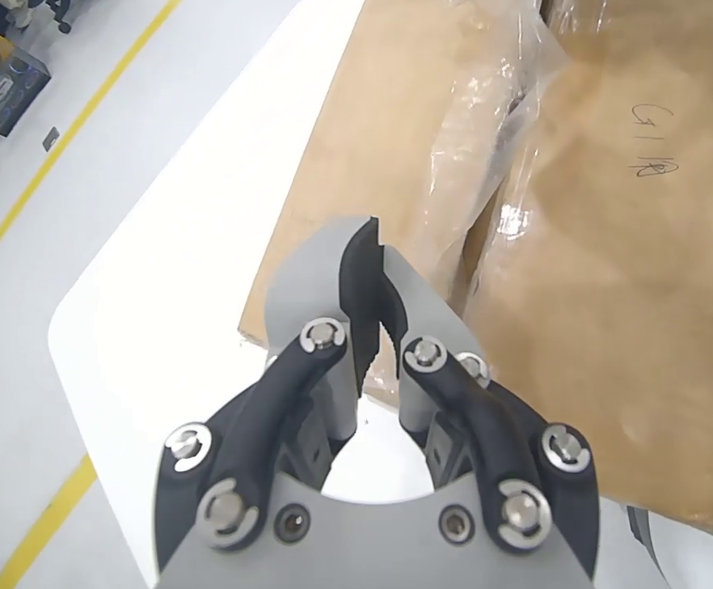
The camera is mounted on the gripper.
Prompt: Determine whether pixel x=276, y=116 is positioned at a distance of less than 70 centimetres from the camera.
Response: yep

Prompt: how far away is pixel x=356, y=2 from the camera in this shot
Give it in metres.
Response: about 0.457 metres

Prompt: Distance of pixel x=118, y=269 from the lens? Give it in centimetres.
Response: about 54.4 centimetres

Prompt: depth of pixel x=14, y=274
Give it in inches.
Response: about 72.1 inches

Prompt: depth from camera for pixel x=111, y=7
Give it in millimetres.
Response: about 2073 millimetres

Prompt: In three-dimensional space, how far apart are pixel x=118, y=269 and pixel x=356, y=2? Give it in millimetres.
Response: about 482 millimetres

